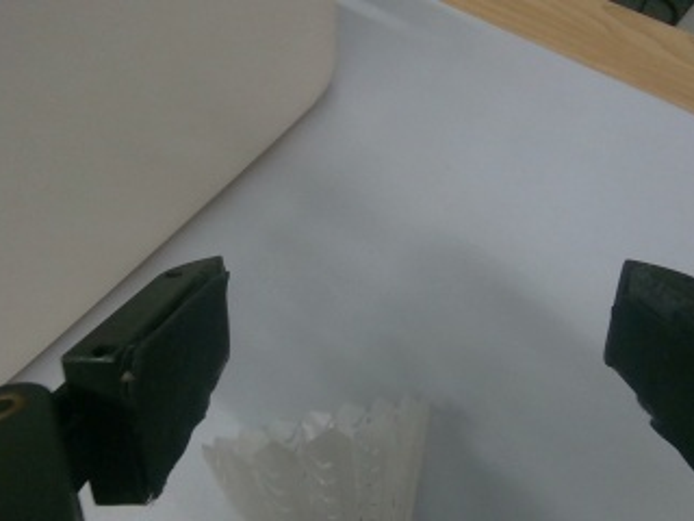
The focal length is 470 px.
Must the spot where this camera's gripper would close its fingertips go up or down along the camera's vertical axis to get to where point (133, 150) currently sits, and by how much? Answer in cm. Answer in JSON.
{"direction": "up", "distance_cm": 4.2}

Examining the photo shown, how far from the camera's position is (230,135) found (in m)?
0.18

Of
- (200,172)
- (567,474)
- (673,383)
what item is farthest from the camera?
(200,172)

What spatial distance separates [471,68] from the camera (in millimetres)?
245

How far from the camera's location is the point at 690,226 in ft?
0.64

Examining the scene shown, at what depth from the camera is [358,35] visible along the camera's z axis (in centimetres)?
25.9

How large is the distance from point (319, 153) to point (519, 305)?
11.1 cm

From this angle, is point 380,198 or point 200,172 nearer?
point 200,172

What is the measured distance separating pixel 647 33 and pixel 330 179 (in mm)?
237

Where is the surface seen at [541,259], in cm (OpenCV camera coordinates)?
(8.0, 0.0, 19.1)

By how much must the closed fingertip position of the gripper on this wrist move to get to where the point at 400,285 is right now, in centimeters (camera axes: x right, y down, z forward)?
(0.7, 0.2, 7.5)

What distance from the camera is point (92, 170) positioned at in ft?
0.46

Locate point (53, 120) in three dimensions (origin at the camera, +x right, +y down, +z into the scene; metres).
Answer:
(-0.073, -0.035, 0.120)

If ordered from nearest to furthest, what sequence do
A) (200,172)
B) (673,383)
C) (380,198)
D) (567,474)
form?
(673,383) < (567,474) < (200,172) < (380,198)

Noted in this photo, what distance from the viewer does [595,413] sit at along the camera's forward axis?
161 mm

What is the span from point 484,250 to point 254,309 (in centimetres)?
9.6

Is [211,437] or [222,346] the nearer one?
[222,346]

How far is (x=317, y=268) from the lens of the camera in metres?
0.19

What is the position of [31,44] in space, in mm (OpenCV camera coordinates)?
(-69, -47, 106)

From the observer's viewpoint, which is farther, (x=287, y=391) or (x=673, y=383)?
(x=287, y=391)

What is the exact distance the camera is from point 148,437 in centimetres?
6.4

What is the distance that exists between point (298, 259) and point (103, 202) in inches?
2.90

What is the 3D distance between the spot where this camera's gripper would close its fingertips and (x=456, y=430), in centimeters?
7.4

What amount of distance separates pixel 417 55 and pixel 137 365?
235 millimetres

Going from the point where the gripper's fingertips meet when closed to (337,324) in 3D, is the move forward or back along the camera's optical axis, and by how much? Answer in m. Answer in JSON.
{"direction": "forward", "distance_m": 0.069}

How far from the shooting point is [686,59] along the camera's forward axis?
0.28 meters

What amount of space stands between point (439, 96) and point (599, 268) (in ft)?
0.37
